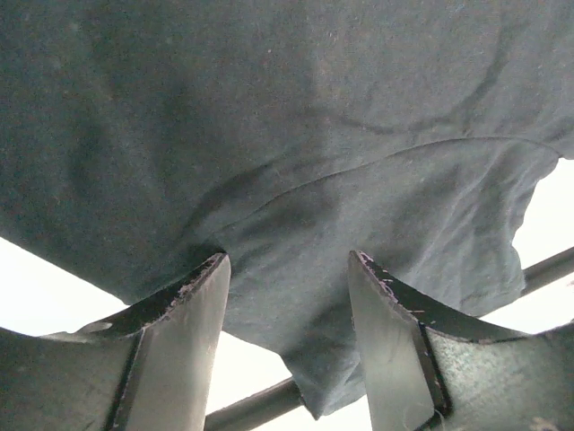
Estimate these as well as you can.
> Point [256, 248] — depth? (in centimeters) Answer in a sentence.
It's roughly 14.3 cm from the lens.
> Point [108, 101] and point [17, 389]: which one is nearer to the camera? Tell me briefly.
Point [17, 389].
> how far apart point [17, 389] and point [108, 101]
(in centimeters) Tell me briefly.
8.6 cm or so.
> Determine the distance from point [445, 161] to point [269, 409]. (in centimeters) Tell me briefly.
Straight line: 18.8 cm.
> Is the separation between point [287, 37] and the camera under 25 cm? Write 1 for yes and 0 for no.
1
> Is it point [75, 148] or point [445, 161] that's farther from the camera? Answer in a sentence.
That's point [445, 161].
